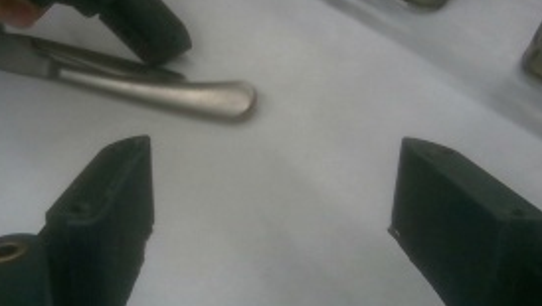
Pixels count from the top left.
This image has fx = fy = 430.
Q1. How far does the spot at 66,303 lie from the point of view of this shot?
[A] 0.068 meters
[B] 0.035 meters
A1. A

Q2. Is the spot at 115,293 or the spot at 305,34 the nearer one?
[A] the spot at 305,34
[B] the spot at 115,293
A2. B

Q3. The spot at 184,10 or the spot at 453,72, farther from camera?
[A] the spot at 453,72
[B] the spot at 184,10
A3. B

